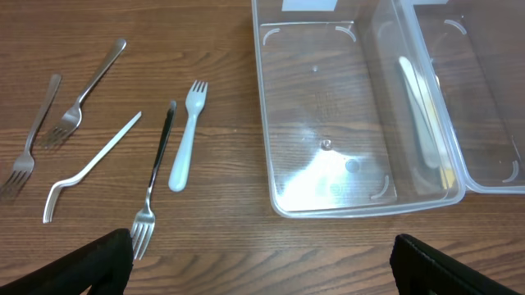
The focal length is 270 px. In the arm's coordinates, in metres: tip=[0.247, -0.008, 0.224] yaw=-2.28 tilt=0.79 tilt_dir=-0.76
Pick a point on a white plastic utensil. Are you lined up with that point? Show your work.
White plastic utensil: at (195, 98)
Spot straight below the gripper: (251, 241)
Error right in the image ≈ -0.079 m
Error up in the image ≈ 0.183 m
Image right, in the arm's axes = (cos(yaw), sin(yaw)) = (cos(-2.28), sin(-2.28)) = (-0.651, -0.759)
Image up, in the arm's axes = (-sin(yaw), cos(yaw)) = (0.759, -0.651)
Move = error right * image right + error up * image up = -0.079 * (-0.651, -0.759) + 0.183 * (0.759, -0.651) = (0.190, -0.059) m
New position = tip + move = (0.247, -0.008) + (0.190, -0.059) = (0.437, -0.067) m
Length of the move = sqrt(0.190^2 + (-0.059)^2) = 0.199 m
Lined up (within 0.02 m)? 0.199 >= 0.02, so no
